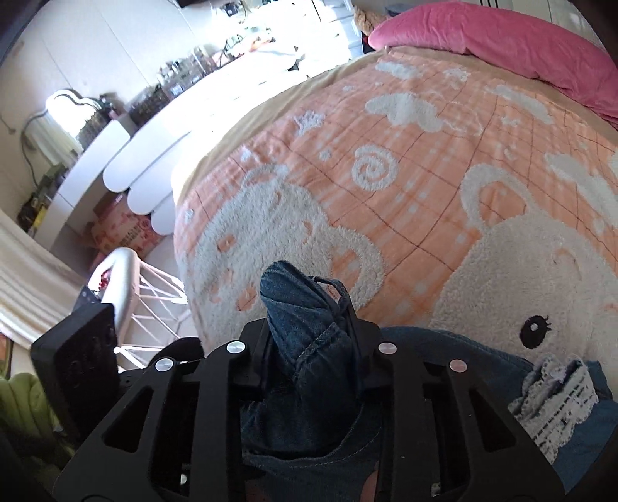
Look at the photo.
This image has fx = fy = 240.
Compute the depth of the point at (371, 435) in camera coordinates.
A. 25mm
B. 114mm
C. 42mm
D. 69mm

D. 69mm

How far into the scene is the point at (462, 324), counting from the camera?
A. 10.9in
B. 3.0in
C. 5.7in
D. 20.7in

C. 5.7in

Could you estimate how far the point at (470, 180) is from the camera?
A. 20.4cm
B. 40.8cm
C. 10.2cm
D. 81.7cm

A. 20.4cm

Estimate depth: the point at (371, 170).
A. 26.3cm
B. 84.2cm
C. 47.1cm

A. 26.3cm

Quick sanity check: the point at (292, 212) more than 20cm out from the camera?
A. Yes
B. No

A. Yes

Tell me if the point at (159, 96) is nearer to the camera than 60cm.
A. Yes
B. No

B. No

